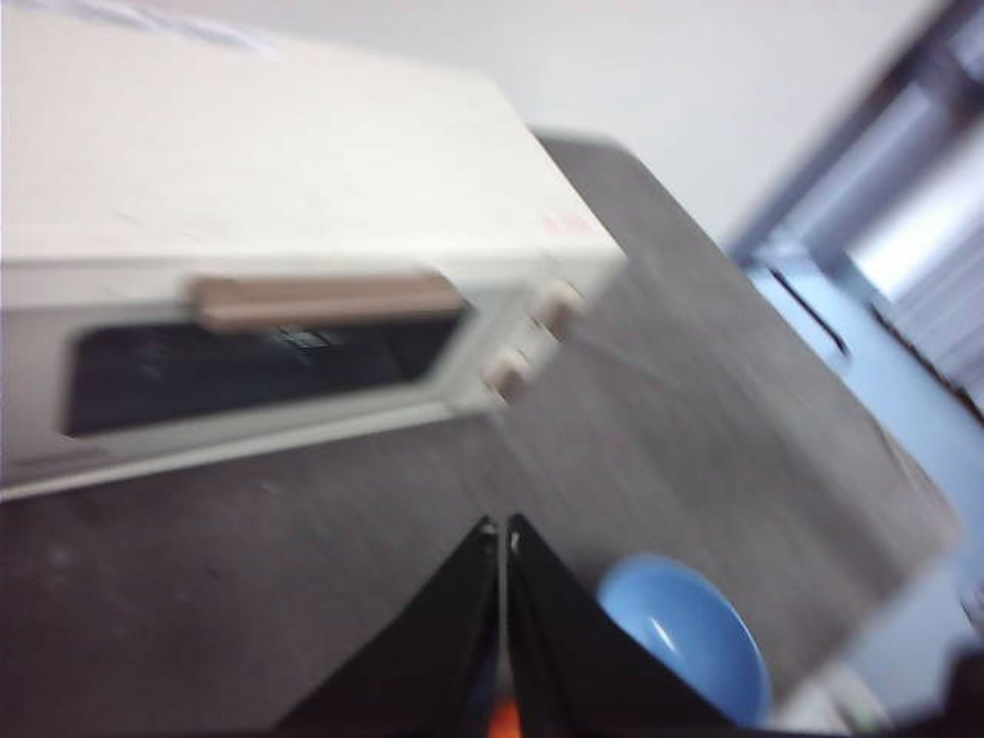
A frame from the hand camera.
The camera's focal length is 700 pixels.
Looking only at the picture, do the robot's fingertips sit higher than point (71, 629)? yes
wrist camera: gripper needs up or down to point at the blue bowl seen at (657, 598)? down
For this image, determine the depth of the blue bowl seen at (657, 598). 52.2 centimeters
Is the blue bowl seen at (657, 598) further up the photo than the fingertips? no
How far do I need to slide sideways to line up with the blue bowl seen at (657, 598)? right: 11.4 centimeters
